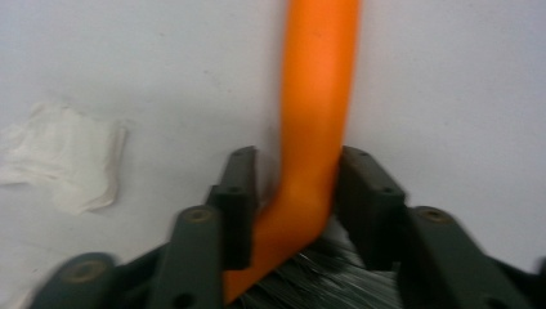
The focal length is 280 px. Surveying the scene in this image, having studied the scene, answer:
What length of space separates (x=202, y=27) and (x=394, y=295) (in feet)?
0.393

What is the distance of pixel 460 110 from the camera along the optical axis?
106 mm

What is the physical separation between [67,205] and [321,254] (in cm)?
9.9

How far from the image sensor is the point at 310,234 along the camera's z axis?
0.287 feet

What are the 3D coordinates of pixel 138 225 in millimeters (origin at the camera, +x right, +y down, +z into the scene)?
(-54, 29, 112)

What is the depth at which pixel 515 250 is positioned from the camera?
112mm

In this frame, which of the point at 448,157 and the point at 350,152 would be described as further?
the point at 448,157

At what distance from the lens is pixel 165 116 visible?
0.107 meters

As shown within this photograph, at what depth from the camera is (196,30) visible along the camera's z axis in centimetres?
10.4

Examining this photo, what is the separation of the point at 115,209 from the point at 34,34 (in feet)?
0.240

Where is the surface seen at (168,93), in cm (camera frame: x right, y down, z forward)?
(-4.0, -2.3, 10.7)

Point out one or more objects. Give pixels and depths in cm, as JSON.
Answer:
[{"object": "orange handle", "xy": [318, 97], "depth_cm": 8.0}]

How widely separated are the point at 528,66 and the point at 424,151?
0.162ft

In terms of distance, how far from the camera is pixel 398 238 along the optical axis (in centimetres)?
6.9

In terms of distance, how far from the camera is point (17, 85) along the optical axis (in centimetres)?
10.7

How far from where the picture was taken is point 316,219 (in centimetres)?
8.7
